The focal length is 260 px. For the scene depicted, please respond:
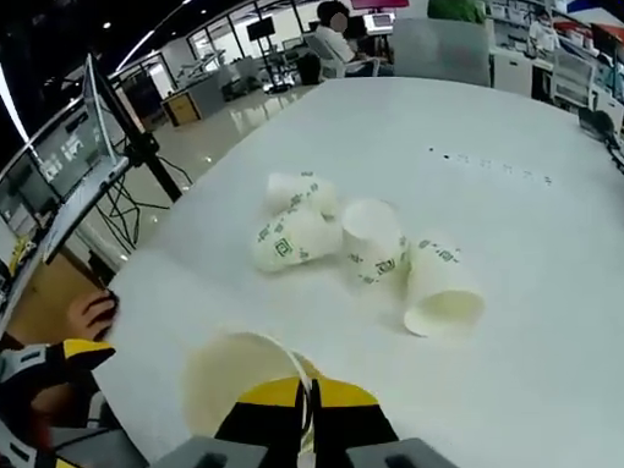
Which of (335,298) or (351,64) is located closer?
(335,298)

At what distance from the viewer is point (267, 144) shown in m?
0.588

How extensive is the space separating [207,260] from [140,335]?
0.154 meters

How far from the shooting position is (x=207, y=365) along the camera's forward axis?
0.381 ft

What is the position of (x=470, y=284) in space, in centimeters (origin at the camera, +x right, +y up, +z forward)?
(12.2, -3.6, 16.8)

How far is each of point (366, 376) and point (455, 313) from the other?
3.84 inches

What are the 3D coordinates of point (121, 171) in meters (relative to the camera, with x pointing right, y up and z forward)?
(-0.369, 0.131, 0.392)

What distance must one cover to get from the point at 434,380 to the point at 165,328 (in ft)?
1.060

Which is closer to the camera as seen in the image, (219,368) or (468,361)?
(219,368)

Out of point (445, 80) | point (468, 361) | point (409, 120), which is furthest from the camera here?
point (445, 80)

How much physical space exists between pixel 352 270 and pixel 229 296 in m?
0.159

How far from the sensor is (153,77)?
4.496m

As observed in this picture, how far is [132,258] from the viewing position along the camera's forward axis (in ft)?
1.387

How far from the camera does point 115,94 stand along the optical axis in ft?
1.345

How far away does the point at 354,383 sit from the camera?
19.7 cm

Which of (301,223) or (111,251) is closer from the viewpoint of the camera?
(301,223)

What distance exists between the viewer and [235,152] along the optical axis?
2.014 feet

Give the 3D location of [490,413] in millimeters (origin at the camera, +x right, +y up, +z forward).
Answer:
(155, -149, 138)

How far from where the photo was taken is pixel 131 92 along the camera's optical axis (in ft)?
14.302

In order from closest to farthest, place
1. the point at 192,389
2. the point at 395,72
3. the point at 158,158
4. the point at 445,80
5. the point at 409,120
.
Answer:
the point at 192,389 < the point at 409,120 < the point at 158,158 < the point at 445,80 < the point at 395,72

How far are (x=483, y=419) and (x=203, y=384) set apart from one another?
0.220 m

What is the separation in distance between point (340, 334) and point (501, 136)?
0.523 meters

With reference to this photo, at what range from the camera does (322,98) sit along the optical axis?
0.766 meters
